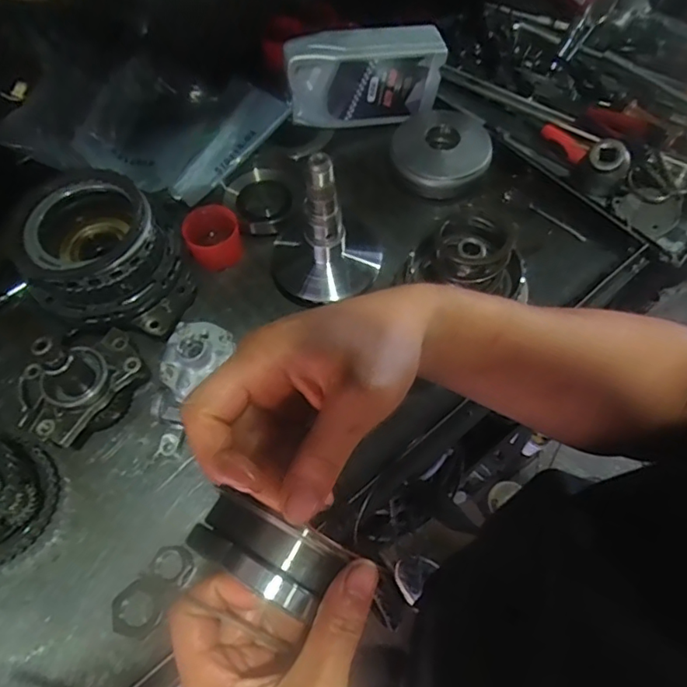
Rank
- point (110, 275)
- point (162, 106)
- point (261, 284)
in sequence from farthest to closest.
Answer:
point (162, 106) → point (261, 284) → point (110, 275)

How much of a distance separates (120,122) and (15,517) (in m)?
0.536

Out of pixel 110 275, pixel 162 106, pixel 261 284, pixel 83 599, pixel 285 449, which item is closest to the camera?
pixel 285 449

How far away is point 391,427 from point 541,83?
2.005ft

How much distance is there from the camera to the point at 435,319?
29.3cm

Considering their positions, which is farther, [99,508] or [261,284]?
[261,284]

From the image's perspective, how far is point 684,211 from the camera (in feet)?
2.382

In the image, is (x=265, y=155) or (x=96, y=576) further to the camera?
(x=265, y=155)

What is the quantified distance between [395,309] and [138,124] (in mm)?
654

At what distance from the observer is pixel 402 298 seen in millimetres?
291

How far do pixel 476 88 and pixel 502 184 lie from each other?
0.831 feet

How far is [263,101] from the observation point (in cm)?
74.0

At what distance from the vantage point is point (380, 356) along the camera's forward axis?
0.258 metres

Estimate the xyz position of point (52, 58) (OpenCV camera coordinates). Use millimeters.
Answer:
(-304, -298, 576)

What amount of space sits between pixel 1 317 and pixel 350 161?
48.7cm

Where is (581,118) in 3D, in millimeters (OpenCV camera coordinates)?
(345, -325, 798)

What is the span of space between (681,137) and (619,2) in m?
0.288

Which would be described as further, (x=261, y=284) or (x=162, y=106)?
(x=162, y=106)

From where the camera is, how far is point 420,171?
0.703 metres

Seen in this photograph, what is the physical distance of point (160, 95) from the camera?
2.564 feet

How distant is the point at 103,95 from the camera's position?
75.0cm

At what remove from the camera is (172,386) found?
0.539 m

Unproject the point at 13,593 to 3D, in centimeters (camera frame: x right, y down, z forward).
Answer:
(-30.9, 23.4, 51.7)
